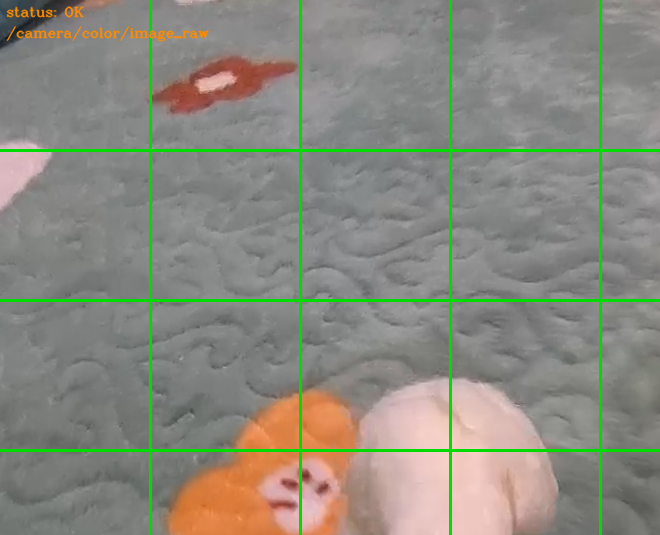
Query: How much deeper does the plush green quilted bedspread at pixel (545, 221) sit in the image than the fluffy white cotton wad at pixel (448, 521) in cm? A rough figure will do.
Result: About 15cm.
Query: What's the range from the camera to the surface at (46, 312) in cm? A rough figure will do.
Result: About 24cm.
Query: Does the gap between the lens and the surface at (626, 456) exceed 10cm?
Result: Yep.
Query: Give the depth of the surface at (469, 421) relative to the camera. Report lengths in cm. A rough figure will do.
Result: About 11cm.
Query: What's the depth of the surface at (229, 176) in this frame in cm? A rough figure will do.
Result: About 29cm.
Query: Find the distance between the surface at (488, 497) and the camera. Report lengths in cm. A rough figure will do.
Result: About 10cm.
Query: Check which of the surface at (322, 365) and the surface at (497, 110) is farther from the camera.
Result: The surface at (497, 110).
